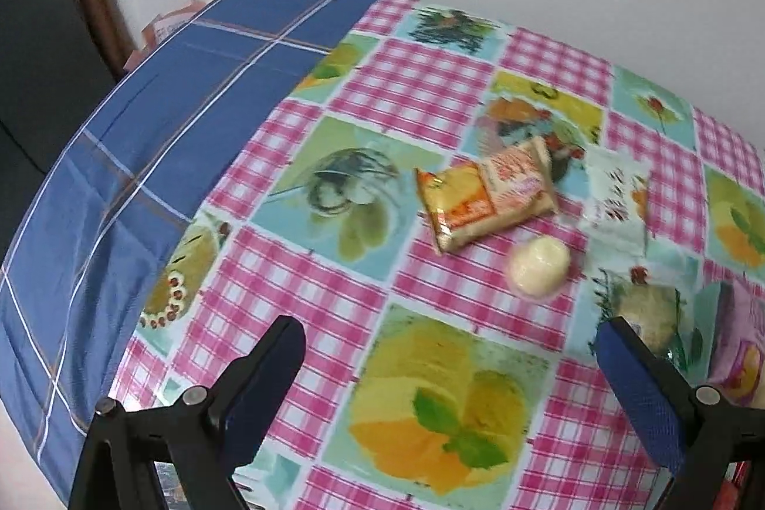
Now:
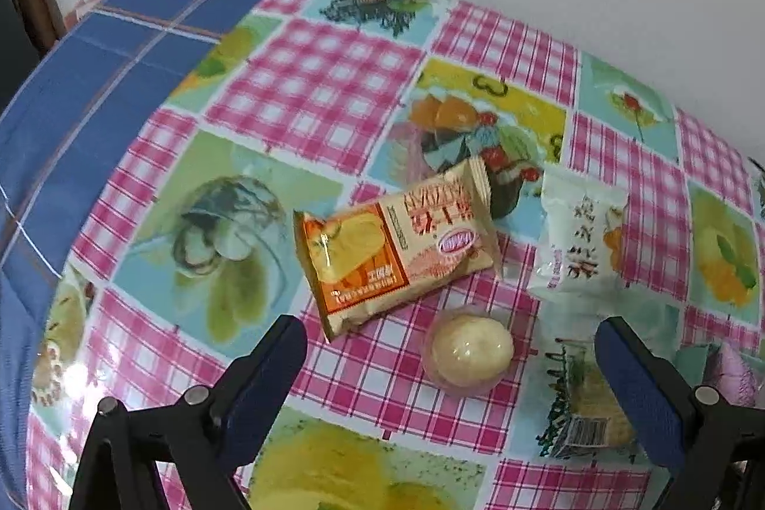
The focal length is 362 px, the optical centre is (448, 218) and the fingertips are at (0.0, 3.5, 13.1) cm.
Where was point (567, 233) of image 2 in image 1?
[604, 189]
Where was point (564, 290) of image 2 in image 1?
[604, 230]
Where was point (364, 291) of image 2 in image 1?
[466, 217]
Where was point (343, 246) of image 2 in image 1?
[451, 187]
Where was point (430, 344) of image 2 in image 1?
[508, 263]
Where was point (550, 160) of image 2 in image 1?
[591, 142]
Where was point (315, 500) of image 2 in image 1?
[415, 385]
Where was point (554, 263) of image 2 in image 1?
[596, 210]
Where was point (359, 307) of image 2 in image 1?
[462, 229]
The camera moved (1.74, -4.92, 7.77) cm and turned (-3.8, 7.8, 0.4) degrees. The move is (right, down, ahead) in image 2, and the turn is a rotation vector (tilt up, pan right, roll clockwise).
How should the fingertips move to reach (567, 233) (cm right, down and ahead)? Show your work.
Same point in image 1: (604, 189)
Lens distortion: small
Without the rotation = (604, 189) rotated by (3.8, -7.8, -0.4) degrees = (549, 166)
Shift in y = 166 - 233 = -67 px
Pixels from centre = 166 - 218 = -52 px
Depth = (focal length · move down - pixels from centre · move ahead) / shift = (362 · (-4.92) - (-52) · 7.77) / (-67) = (-1781.04 - (-404.04)) / (-67) = -1377 / (-67) = 20.6 cm
Right of the camera ≈ 7.0 cm
Down from the camera ≈ 0.9 cm
Offset = (right, down, depth) - fingertips = (7.0, 0.9, 20.6) - (0.0, 3.5, 13.1) = (7.0, -2.6, 7.5) cm
Between the fingers? no
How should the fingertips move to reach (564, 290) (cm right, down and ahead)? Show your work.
Same point in image 1: (604, 230)
Lens distortion: small
Without the rotation = (604, 230) rotated by (3.8, -7.8, -0.4) degrees = (548, 205)
Shift in y = 205 - 290 = -85 px
Pixels from centre = 205 - 218 = -13 px
Depth = (focal length · move down - pixels from centre · move ahead) / shift = (362 · (-4.92) - (-13) · 7.77) / (-85) = (-1781.04 - (-101.01)) / (-85) = -1680.03 / (-85) = 19.8 cm
Right of the camera ≈ 6.7 cm
Down from the camera ≈ 4.1 cm
Offset = (right, down, depth) - fingertips = (6.7, 4.1, 19.8) - (0.0, 3.5, 13.1) = (6.7, 0.6, 6.7) cm
Between the fingers? no
